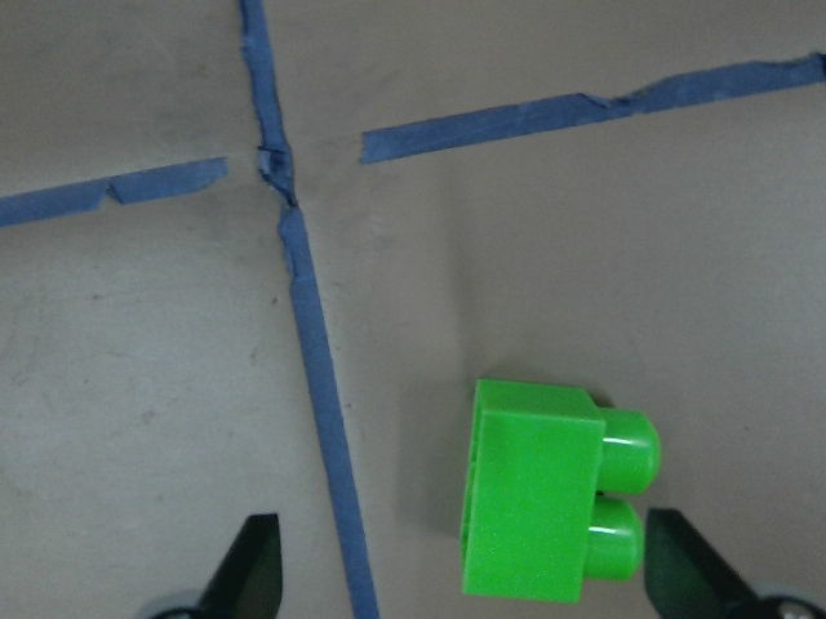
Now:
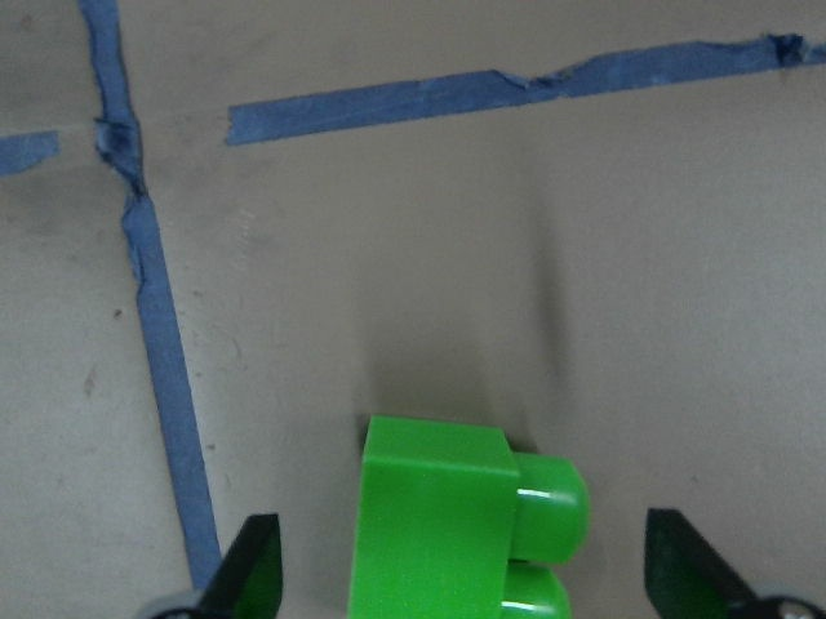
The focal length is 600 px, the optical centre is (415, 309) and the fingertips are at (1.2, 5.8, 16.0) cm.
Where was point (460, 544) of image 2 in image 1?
[557, 479]
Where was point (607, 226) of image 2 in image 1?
[674, 220]
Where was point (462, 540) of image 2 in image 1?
[559, 476]
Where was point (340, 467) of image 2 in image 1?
[453, 420]
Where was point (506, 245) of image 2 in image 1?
[589, 239]
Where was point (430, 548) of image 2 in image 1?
[532, 482]
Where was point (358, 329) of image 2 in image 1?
[467, 309]
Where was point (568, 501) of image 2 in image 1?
[642, 445]
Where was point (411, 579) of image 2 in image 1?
[516, 507]
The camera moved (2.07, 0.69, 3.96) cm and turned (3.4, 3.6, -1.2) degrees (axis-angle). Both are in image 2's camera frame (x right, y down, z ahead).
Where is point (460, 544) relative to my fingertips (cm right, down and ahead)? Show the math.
Same point in image 1: (557, 479)
Lens distortion: small
Without the rotation = (557, 479) rotated by (-3.4, -3.6, 1.2) degrees = (516, 518)
Parallax in x = 516 - 460 = 56 px
Pixels from centre = 516 - 415 = 101 px
Depth = (focal length * move right - pixels from centre * move ahead) / parallax = (600 * 2.07 - 101 * 3.96) / 56 = (1242 - 399.96) / 56 = 842.04 / 56 = 15.0 cm
Right of the camera = (x - centre x) * depth / focal length = (460 - 415) * 15.0 / 600 = 1.1 cm
Down from the camera = (y - centre y) * depth / focal length = (544 - 309) * 15.0 / 600 = 5.9 cm
Offset = (right, down, depth) - fingertips = (1.1, 5.9, 15.0) - (1.2, 5.8, 16.0) = (-0.1, 0.1, -1.0) cm
Would the fingertips close on that exact spot? yes
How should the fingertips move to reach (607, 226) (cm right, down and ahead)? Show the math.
Same point in image 1: (674, 220)
Lens distortion: small
Without the rotation = (674, 220) rotated by (-3.4, -3.6, 1.2) degrees = (630, 263)
Parallax in y = 263 - 226 = 37 px
Pixels from centre = 263 - 309 = -46 px
Depth = (focal length * move down - pixels from centre * move ahead) / parallax = (600 * 0.69 - (-46) * 3.96) / 37 = (414 - (-182.16)) / 37 = 596.16 / 37 = 16.1 cm
Right of the camera = (x - centre x) * depth / focal length = (607 - 415) * 16.1 / 600 = 5.2 cm
Down from the camera = (y - centre y) * depth / focal length = (226 - 309) * 16.1 / 600 = -2.2 cm
Offset = (right, down, depth) - fingertips = (5.2, -2.2, 16.1) - (1.2, 5.8, 16.0) = (4.0, -8.0, 0.1) cm
Would the fingertips close on that exact spot? no
